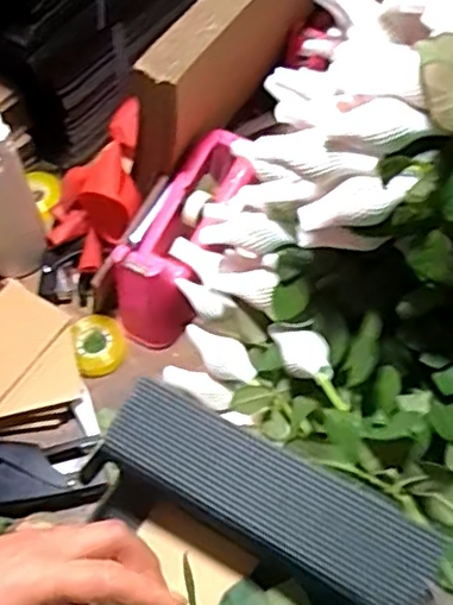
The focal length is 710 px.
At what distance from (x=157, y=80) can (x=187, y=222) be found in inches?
5.29

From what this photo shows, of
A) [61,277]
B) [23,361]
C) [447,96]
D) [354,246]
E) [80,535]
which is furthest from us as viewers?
[61,277]

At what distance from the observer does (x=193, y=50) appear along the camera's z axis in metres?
0.624

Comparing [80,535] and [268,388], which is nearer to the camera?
[80,535]

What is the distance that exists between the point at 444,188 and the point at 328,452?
0.178 m

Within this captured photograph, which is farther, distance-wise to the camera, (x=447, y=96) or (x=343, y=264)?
(x=343, y=264)

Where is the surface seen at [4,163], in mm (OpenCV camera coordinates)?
(-196, -123, 626)

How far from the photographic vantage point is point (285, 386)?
566 millimetres

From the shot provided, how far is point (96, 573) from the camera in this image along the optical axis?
1.344ft

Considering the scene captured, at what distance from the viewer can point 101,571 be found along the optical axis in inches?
16.23

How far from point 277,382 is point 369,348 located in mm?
105

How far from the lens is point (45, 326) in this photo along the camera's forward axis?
67.1cm

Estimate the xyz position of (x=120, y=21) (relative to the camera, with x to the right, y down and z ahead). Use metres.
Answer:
(-0.111, -0.294, 0.745)

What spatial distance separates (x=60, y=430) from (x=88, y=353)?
0.077m

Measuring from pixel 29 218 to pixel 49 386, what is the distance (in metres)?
0.165

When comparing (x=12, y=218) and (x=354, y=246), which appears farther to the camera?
(x=12, y=218)

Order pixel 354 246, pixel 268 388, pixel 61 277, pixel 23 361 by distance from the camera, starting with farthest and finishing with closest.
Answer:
pixel 61 277 > pixel 23 361 > pixel 268 388 > pixel 354 246

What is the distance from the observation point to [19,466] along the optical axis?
61.6 cm

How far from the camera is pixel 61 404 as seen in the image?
64.3cm

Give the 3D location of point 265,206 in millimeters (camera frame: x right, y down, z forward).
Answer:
(30, -75, 553)

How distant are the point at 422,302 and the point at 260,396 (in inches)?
5.77

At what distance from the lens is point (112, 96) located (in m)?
0.799

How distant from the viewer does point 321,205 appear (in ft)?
1.492
